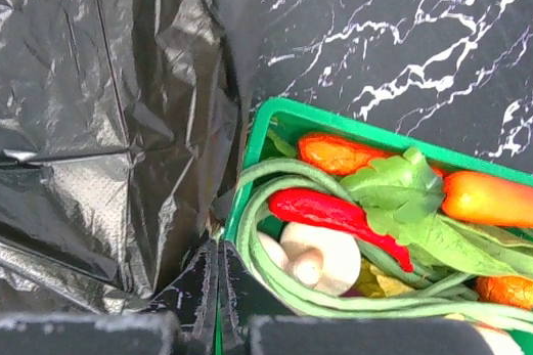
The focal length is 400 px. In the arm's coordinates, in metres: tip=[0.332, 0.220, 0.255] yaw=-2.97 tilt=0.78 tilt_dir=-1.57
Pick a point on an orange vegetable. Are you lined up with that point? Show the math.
Orange vegetable: pixel (478, 197)
Going straight down, the gripper lands at: (180, 192)
Offset right in the picture ≈ 0.258 m
Offset up in the picture ≈ -0.004 m
Picture right, in the arm's axes = (cos(yaw), sin(yaw)) = (cos(-2.97), sin(-2.97)) = (-0.985, -0.171)
Picture up, in the arm's axes = (-sin(yaw), cos(yaw)) = (0.171, -0.985)
Move = offset right × picture right + offset up × picture up = 0.258 × (-0.985, -0.171) + (-0.004) × (0.171, -0.985) = (-0.255, -0.040) m
Target = tip + move = (0.332, 0.220) + (-0.255, -0.040) = (0.077, 0.180) m
Distance to move = √((-0.255)² + (-0.040)²) = 0.258 m
Lined up (within 0.02 m)? 0.258 ≥ 0.02, so no
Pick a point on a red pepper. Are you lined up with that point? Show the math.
Red pepper: pixel (303, 206)
Going straight down, the gripper lands at: (180, 192)
Offset right in the picture ≈ 0.102 m
Offset up in the picture ≈ -0.009 m
Picture right, in the arm's axes = (cos(yaw), sin(yaw)) = (cos(-2.97), sin(-2.97)) = (-0.985, -0.171)
Picture up, in the arm's axes = (-sin(yaw), cos(yaw)) = (0.171, -0.985)
Move = offset right × picture right + offset up × picture up = 0.102 × (-0.985, -0.171) + (-0.009) × (0.171, -0.985) = (-0.102, -0.009) m
Target = tip + move = (0.332, 0.220) + (-0.102, -0.009) = (0.230, 0.211) m
Distance to move = √((-0.102)² + (-0.009)²) = 0.102 m
Lined up (within 0.02 m)? 0.102 ≥ 0.02, so no
